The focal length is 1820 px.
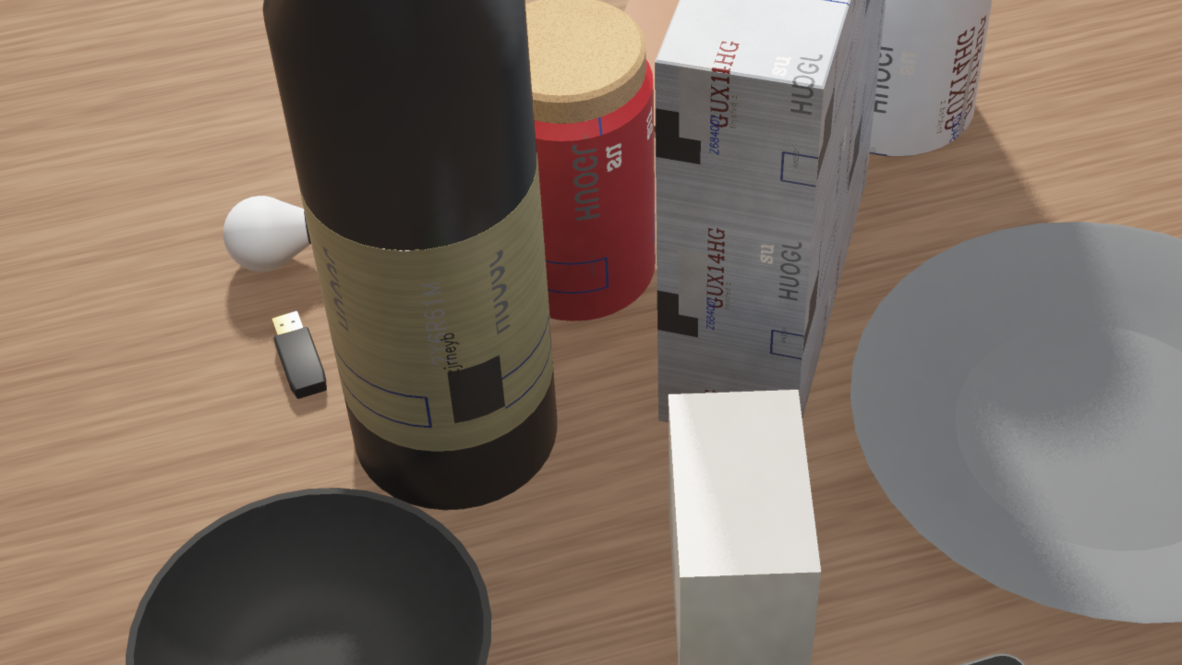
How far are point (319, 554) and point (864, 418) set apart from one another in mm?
230

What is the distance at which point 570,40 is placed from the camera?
74.6 centimetres

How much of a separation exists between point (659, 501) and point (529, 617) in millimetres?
76

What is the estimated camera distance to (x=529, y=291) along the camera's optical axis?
692mm

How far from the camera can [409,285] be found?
0.655m

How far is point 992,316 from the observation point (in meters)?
0.807

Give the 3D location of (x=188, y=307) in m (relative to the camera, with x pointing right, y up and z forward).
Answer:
(-0.185, 0.012, 0.839)

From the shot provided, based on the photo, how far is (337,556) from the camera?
72.8 centimetres

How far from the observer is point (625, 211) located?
778mm

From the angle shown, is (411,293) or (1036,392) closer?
(411,293)

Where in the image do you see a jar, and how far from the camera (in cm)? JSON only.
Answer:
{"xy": [593, 155], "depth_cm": 74.4}

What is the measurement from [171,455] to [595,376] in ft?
0.610

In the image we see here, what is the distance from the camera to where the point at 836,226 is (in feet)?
2.515

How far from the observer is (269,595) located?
723mm

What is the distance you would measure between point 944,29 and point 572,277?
205mm

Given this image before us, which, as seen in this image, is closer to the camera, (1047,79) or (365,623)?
(365,623)

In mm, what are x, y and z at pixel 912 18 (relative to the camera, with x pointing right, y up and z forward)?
(144, 141, 818)

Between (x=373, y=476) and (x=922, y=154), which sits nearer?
(x=373, y=476)

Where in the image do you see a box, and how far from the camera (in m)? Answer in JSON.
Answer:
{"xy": [757, 186], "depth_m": 0.665}
